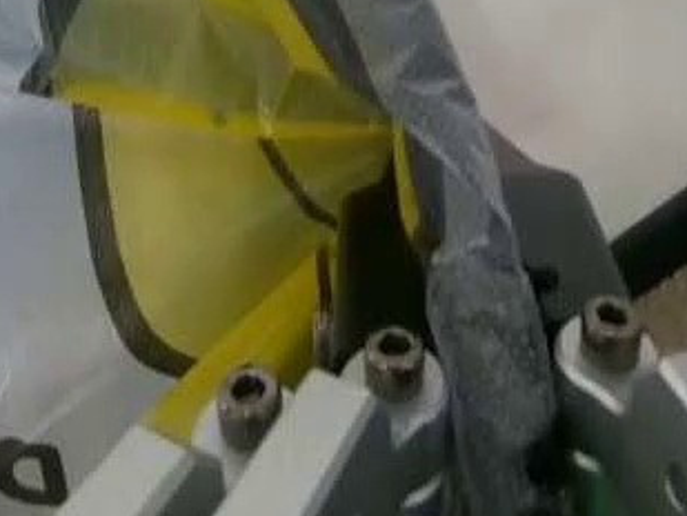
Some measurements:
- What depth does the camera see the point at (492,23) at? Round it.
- 43 centimetres
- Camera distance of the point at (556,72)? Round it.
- 45 centimetres
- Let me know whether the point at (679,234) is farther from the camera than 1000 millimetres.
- no
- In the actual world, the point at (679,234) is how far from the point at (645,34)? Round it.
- 15 centimetres
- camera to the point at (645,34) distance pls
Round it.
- 45 centimetres
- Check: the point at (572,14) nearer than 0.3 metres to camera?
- no
